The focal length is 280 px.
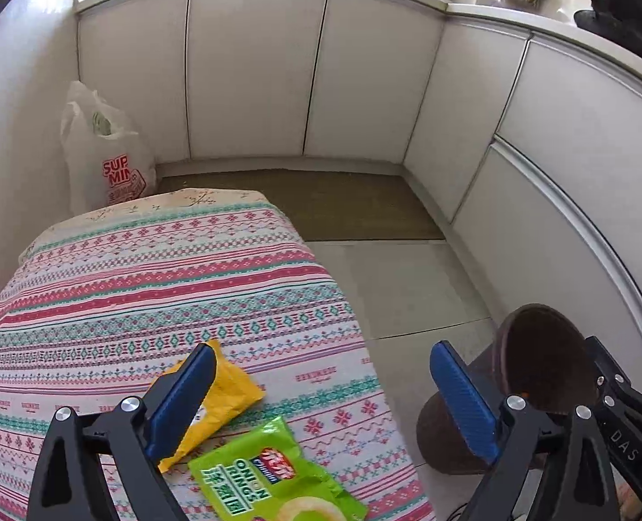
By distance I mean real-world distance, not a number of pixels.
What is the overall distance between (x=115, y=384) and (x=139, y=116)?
85.7 centimetres

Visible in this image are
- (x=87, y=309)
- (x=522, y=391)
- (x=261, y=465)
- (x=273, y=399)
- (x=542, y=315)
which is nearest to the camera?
(x=261, y=465)

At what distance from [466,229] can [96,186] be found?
109.4cm

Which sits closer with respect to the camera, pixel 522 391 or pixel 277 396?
pixel 277 396

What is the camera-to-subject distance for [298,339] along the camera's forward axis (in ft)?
0.910

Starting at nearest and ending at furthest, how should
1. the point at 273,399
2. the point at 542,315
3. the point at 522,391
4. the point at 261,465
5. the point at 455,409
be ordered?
1. the point at 455,409
2. the point at 261,465
3. the point at 273,399
4. the point at 542,315
5. the point at 522,391

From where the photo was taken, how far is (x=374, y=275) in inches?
28.25

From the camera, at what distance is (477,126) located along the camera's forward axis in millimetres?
612

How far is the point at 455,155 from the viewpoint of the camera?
0.725m

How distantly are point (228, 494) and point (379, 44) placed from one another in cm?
105.6

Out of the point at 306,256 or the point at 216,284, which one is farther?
the point at 306,256

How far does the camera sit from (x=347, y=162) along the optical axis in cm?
101.8

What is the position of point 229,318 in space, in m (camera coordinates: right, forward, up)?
(-0.100, 0.285, -0.063)

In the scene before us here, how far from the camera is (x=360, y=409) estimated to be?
23.5cm

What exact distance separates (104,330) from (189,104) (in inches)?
30.00

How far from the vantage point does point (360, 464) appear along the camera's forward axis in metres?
0.198

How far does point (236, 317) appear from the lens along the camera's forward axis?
288 millimetres

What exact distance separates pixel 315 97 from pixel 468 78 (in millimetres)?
490

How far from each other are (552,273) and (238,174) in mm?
1012

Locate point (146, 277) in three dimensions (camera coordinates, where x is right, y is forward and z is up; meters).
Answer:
(-0.223, 0.301, -0.020)

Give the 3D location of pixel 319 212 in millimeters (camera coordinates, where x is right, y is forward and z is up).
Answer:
(-4, 868, 152)

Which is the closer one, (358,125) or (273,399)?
(273,399)

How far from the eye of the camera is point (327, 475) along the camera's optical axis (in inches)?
6.96
